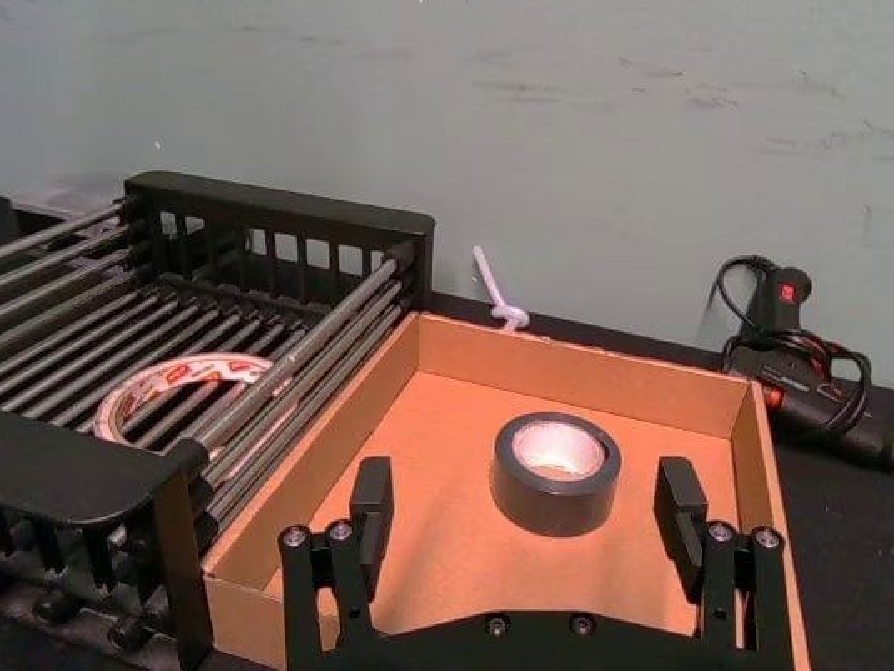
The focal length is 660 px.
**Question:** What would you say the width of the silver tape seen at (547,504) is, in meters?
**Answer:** 0.054m.

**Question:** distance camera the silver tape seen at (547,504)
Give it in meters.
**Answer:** 0.282m.

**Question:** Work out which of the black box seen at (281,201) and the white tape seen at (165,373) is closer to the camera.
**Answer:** The white tape.

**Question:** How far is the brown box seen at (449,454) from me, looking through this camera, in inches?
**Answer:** 13.3in.

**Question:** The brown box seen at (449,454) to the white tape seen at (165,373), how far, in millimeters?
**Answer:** 156mm.

